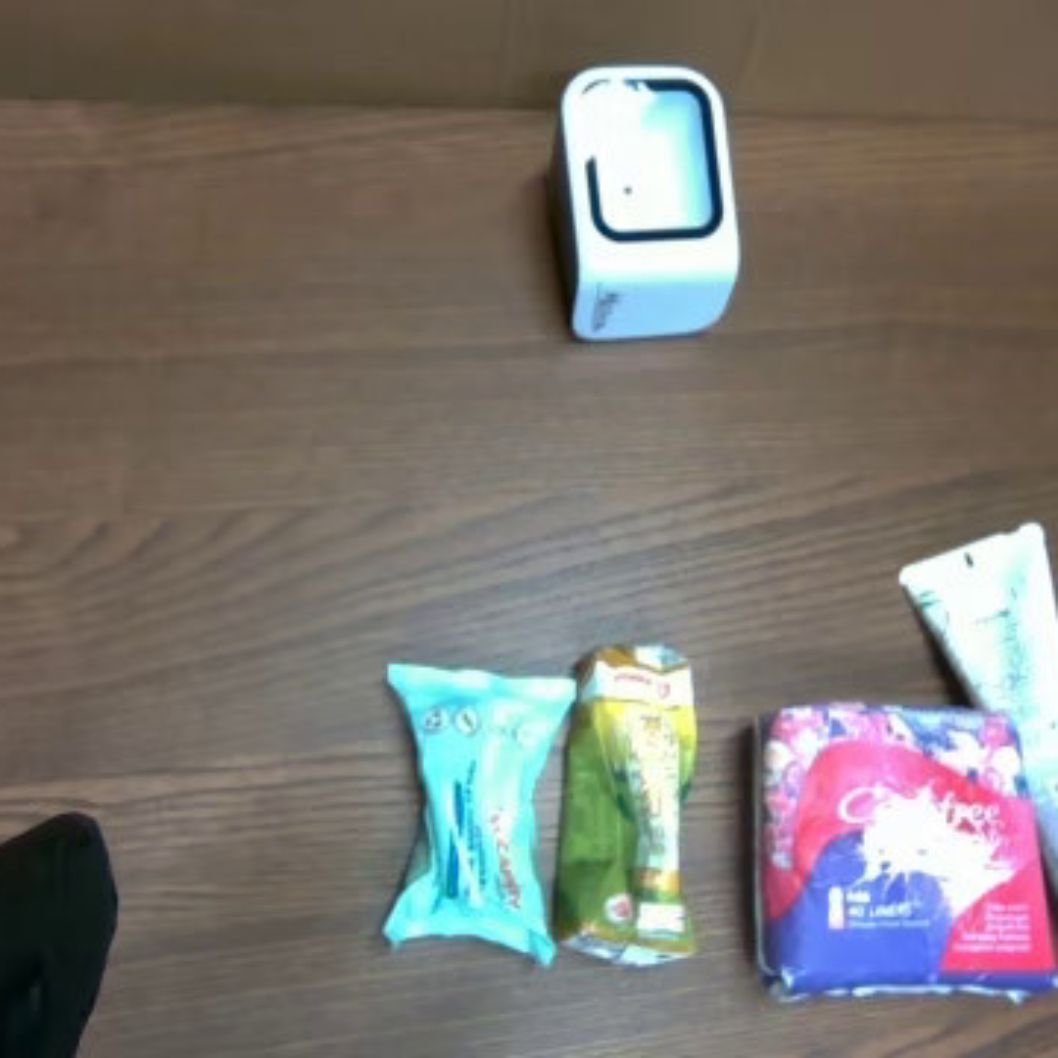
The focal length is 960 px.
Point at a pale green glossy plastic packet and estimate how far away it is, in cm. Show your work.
Location: (486, 718)
Opposite edges: (461, 935), (482, 674)
Apparent span = √((482 - 461)² + (935 - 674)²) = 262 px
True span ≈ 11.4 cm
Depth = focal length × true span / apparent span = 960 × 11.4 / 262 = 41.8 cm
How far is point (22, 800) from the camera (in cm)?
41.9
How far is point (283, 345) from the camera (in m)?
0.51
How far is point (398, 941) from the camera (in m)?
0.43
